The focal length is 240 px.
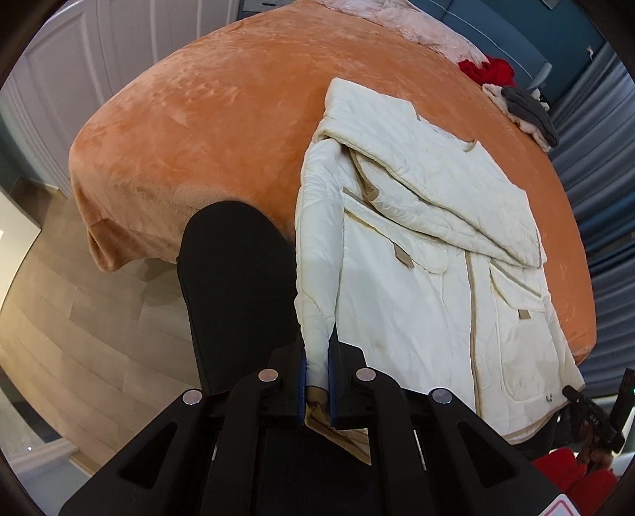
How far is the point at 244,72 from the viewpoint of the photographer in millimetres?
338

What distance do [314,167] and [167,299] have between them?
0.645m

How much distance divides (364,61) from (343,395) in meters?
0.751

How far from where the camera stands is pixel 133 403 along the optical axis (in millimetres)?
488

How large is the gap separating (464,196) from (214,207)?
0.320 m

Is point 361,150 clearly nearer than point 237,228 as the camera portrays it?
No

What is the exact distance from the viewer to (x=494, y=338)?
0.814 ft

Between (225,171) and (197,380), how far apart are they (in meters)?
0.593

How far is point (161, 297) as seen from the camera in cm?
63.0

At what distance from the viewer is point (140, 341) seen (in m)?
0.566

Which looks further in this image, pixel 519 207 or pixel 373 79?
pixel 373 79

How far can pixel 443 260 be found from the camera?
25.0 cm

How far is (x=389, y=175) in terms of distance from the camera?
26.5 cm

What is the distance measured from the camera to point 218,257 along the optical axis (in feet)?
0.645

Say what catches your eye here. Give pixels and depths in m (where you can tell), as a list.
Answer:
- black-clad knee (237,286)
- orange bed (206,118): 0.273 m
- cream quilted jacket (429,254): 0.239 m

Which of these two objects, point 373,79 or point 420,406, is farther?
point 373,79

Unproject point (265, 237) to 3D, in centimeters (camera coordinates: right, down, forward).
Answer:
(-4.9, -2.7, 22.3)

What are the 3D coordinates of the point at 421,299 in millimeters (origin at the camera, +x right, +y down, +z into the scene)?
(88, 28, 199)
